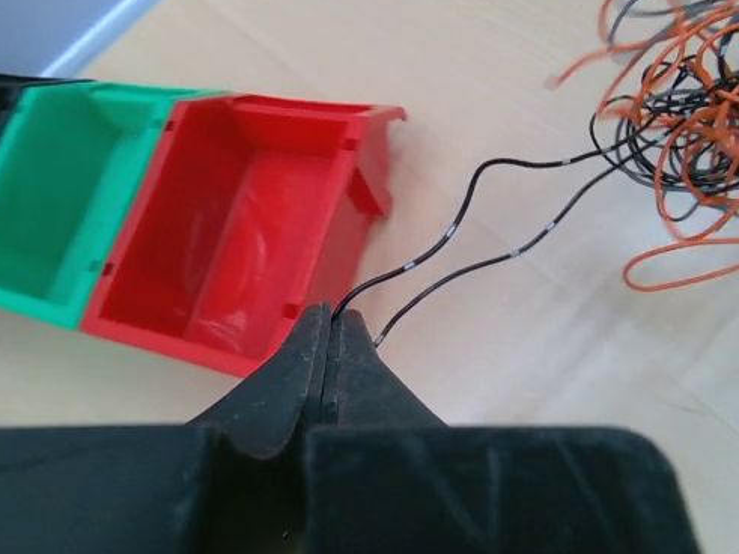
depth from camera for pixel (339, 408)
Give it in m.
About 0.085 m from the camera.

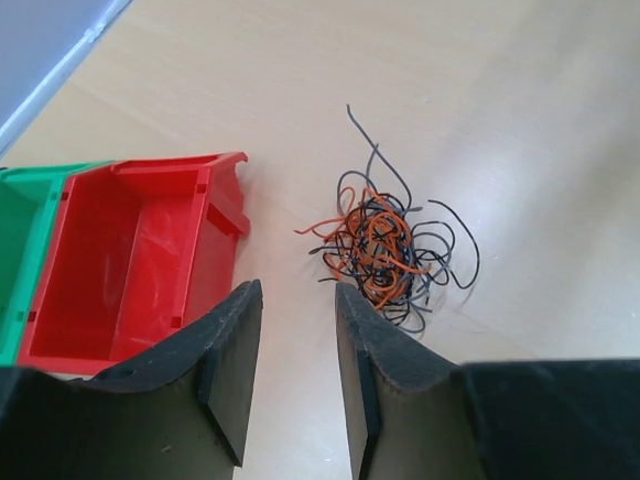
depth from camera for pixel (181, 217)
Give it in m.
About 0.374 m from the camera.

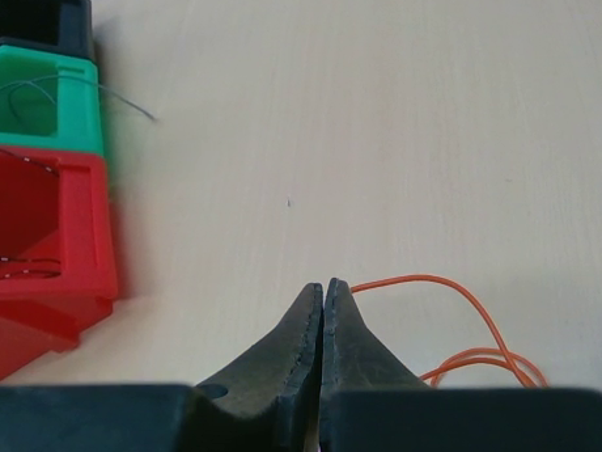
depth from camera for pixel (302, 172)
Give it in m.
About 0.317 m from the camera.

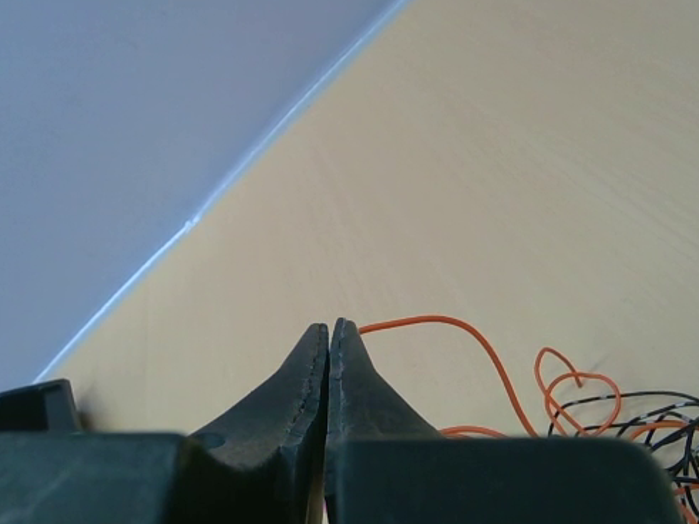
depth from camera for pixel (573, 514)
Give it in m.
About 0.031 m from the camera.

